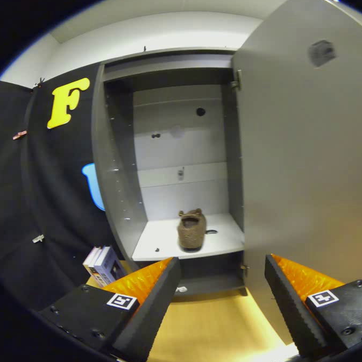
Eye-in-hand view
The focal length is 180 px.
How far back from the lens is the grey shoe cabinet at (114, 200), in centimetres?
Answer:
The grey shoe cabinet at (114, 200) sits about 43.1 centimetres away.
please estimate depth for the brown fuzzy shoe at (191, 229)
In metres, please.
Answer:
That's 0.447 metres.
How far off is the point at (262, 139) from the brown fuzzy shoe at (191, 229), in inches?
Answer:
Looks like 12.3 inches.
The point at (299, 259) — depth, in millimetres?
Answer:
About 197 millimetres from the camera.
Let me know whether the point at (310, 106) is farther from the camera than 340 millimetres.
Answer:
No.
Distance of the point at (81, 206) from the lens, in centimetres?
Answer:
It's 77.5 centimetres away.
